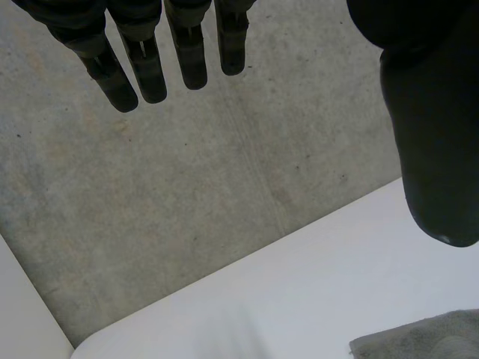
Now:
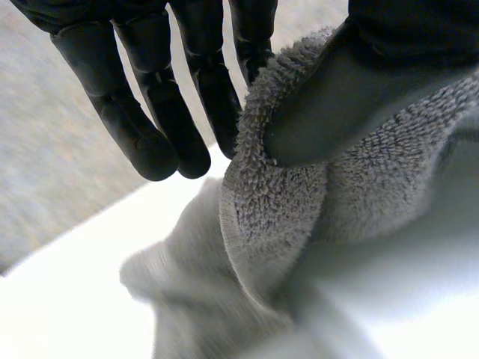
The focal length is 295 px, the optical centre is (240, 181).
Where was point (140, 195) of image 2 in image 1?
[206, 286]
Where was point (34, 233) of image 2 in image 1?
[107, 309]
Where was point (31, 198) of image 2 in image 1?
[110, 277]
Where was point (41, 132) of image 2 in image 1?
[129, 220]
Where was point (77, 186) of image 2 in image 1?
[150, 269]
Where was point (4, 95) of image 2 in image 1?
[106, 188]
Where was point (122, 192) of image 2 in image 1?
[188, 277]
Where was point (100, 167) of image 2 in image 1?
[173, 253]
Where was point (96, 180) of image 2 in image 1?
[168, 265]
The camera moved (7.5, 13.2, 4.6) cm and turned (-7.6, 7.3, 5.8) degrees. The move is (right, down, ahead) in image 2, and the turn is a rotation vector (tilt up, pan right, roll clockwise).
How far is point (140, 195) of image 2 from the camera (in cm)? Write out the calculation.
Match in image 1: (206, 286)
Lens distortion: small
Without the rotation = (206, 286) rotated by (7.6, -7.3, -5.8) degrees = (178, 250)
Disparity in y = 250 - 195 = 55 px
Pixels from centre = 250 - 181 = 69 px
Depth = (focal length * move down - pixels from centre * move ahead) / disparity = (295 * 13.2 - 69 * 4.6) / 55 = (3894 - 317.4) / 55 = 3576.6 / 55 = 65.0 cm
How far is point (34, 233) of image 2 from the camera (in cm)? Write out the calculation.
Match in image 1: (107, 309)
Lens distortion: small
Without the rotation = (107, 309) rotated by (7.6, -7.3, -5.8) degrees = (80, 286)
Disparity in y = 286 - 233 = 53 px
Pixels from centre = 286 - 181 = 105 px
Depth = (focal length * move down - pixels from centre * move ahead) / disparity = (295 * 13.2 - 105 * 4.6) / 53 = (3894 - 483) / 53 = 3411 / 53 = 64.4 cm
